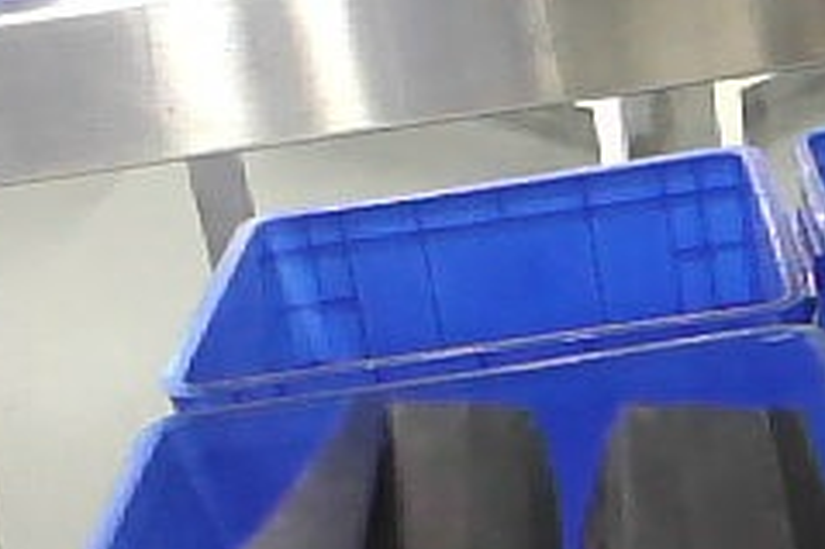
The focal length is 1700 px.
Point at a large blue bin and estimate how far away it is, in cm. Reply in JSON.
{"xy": [650, 250], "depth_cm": 137.1}
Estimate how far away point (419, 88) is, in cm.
58.8
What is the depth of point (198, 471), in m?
1.04
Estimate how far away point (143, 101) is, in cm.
58.8
